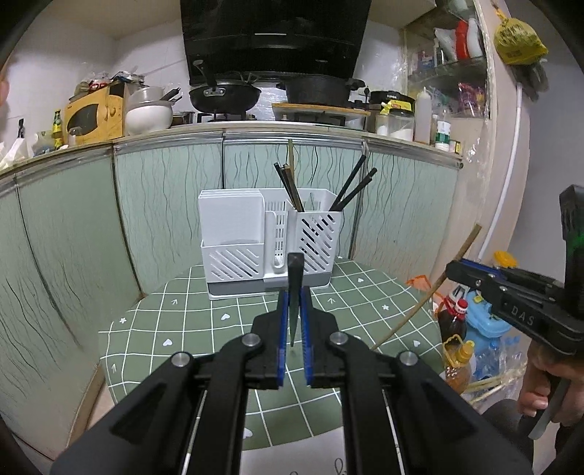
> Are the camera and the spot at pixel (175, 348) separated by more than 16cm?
yes
